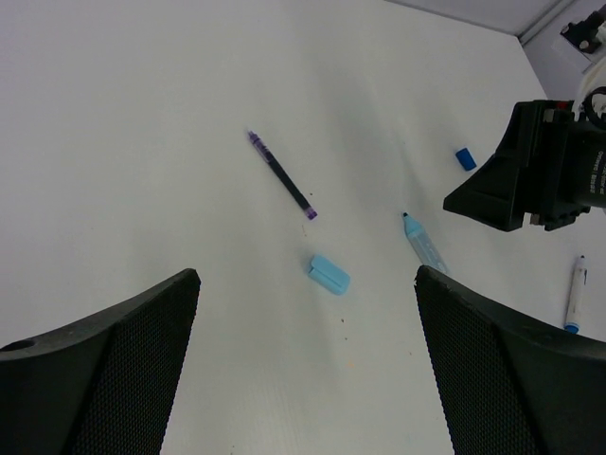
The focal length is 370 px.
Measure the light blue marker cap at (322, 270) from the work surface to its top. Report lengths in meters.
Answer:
It stands 0.016 meters high.
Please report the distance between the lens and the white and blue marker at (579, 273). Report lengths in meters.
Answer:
Its depth is about 0.531 meters.
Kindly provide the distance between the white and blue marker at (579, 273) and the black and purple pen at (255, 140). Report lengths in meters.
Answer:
Looks like 0.495 meters.
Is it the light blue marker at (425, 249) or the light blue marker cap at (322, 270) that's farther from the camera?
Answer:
The light blue marker, by depth.
